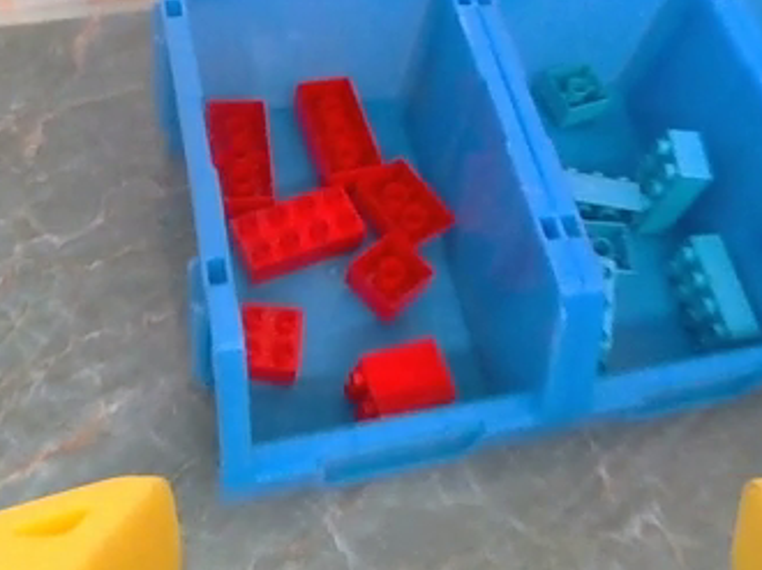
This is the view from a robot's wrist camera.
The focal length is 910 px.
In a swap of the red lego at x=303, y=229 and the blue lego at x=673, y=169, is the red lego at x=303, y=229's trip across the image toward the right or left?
Right
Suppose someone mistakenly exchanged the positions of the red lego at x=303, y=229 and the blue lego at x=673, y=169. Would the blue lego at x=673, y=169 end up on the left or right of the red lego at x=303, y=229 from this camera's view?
Left
